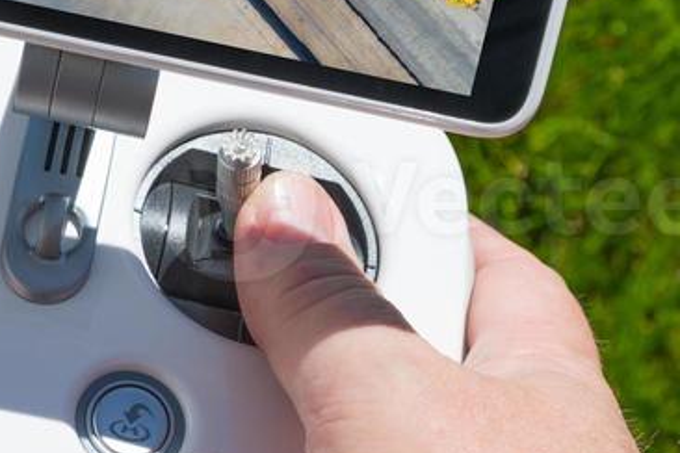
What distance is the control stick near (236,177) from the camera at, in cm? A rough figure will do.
40 cm
